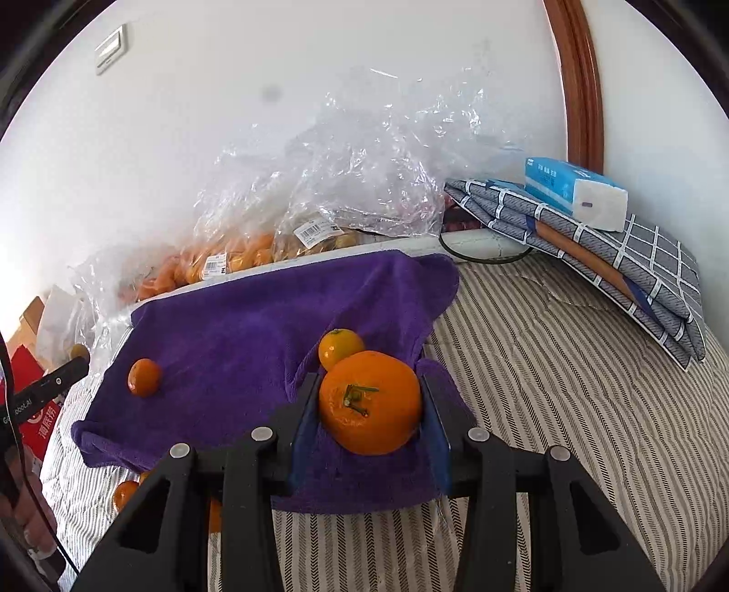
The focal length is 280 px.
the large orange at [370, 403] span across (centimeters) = 4
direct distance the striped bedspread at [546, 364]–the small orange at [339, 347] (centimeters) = 15
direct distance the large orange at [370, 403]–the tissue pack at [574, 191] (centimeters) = 29
